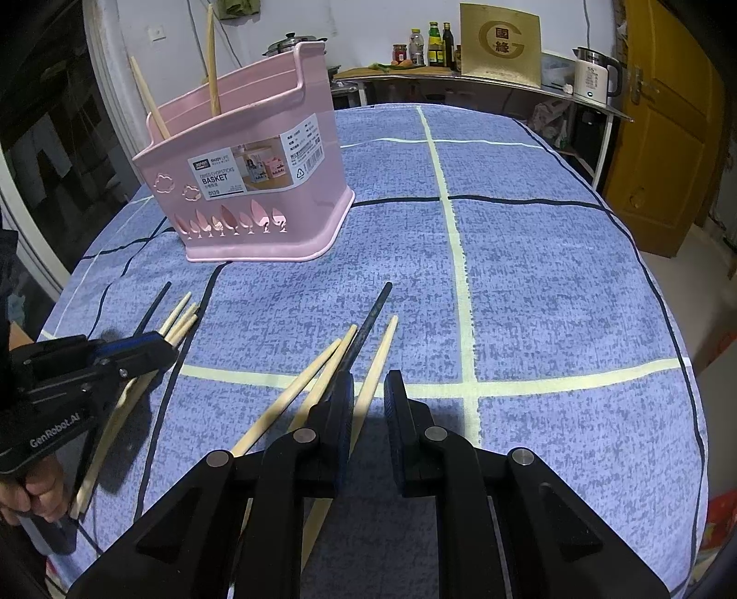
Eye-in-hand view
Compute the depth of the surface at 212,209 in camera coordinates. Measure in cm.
17.2 centimetres

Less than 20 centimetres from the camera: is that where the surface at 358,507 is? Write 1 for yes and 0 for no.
1

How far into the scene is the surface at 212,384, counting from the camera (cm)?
13.9 centimetres

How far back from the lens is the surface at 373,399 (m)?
0.123 metres

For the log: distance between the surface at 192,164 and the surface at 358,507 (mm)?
209 millimetres

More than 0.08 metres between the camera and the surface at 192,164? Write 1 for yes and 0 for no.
1

